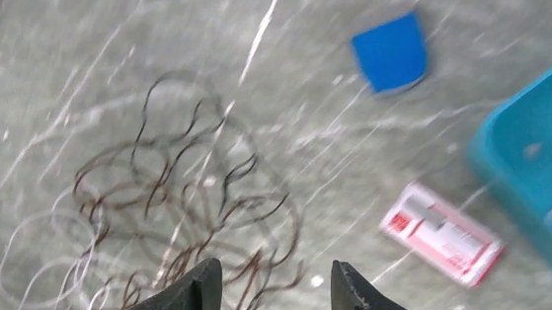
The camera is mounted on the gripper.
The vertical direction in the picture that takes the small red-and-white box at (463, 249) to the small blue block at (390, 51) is up.
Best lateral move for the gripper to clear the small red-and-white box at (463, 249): left.
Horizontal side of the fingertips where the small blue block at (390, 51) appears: right
